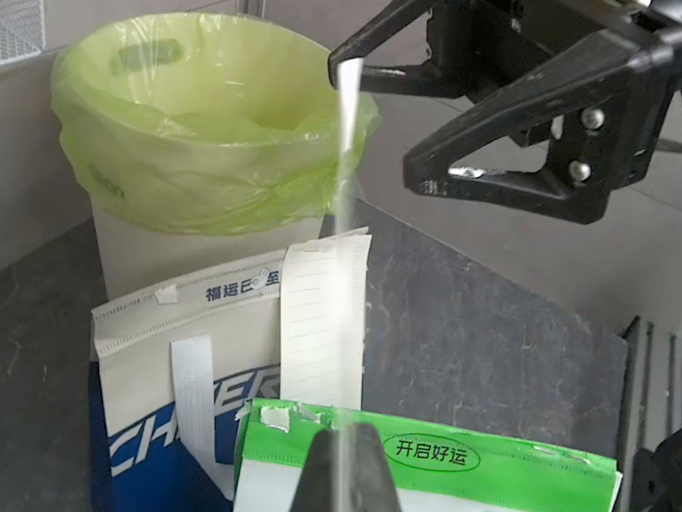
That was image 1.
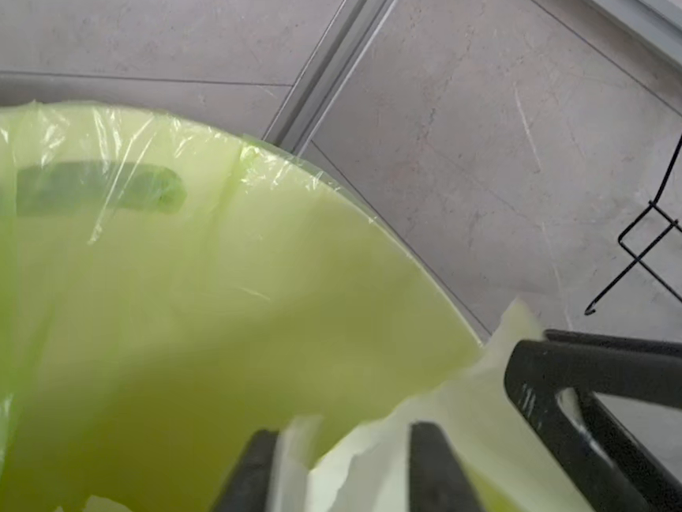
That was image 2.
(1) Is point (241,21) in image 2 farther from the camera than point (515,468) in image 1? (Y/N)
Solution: Y
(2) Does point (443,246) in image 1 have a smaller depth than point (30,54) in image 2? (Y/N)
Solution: N
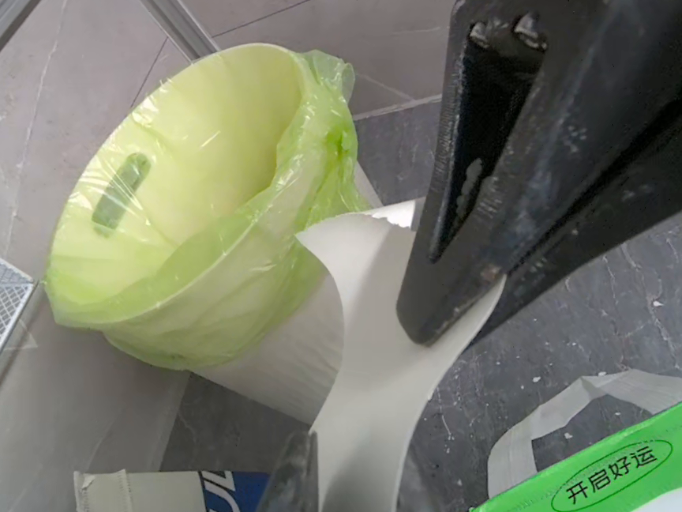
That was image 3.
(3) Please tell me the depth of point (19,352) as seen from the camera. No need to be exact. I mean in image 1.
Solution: 0.58 metres
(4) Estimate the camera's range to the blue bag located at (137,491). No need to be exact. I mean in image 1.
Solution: 0.38 metres
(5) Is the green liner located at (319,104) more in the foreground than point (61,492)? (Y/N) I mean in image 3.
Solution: Y
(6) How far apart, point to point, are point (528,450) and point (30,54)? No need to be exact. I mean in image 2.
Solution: 0.34 metres
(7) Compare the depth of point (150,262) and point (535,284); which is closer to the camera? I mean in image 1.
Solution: Point (150,262)
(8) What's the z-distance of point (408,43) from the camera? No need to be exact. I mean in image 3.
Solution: 0.74 metres
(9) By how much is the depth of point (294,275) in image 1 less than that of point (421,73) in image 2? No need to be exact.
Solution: 0.15 metres
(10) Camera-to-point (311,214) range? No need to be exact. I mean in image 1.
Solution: 0.46 metres
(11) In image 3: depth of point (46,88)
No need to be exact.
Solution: 0.60 metres
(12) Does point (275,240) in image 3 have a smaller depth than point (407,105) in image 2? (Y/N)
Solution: Y
